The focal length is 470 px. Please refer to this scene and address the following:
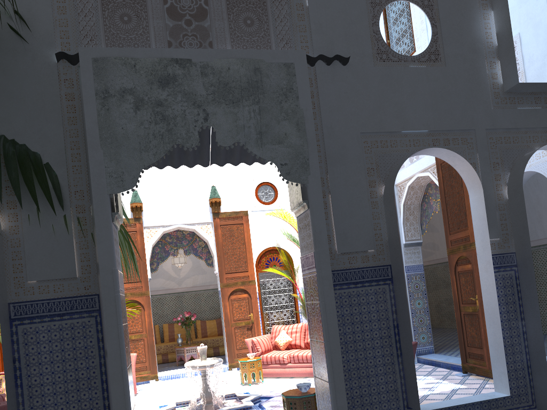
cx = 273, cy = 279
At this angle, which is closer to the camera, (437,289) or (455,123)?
(455,123)

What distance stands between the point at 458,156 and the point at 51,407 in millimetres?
2923

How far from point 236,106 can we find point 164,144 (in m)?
0.46

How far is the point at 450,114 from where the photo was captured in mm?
3242

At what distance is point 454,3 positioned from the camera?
130 inches

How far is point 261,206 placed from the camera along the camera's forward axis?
7680mm

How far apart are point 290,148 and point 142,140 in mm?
814

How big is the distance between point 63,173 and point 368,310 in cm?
201

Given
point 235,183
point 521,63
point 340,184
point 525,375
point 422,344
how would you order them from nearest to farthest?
point 340,184 → point 525,375 → point 521,63 → point 422,344 → point 235,183

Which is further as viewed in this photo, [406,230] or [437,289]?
[437,289]

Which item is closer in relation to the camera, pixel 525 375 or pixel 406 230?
pixel 525 375

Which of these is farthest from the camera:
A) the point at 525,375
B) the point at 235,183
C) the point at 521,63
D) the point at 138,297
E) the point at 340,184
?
the point at 235,183

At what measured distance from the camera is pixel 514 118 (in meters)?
3.36

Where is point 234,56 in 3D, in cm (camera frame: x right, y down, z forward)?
(-22, -126, 264)

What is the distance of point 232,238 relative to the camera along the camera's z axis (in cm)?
747

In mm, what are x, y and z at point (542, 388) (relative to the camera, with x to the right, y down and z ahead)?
(1826, 743, 3171)

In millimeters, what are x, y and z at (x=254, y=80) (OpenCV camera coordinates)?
(-110, -1122, 2643)

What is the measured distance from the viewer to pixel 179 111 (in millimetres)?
2542

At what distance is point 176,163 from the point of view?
3481 millimetres

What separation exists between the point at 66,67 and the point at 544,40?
3.59 metres

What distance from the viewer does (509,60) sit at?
3.28m

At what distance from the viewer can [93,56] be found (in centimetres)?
247

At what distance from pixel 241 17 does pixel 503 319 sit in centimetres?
266
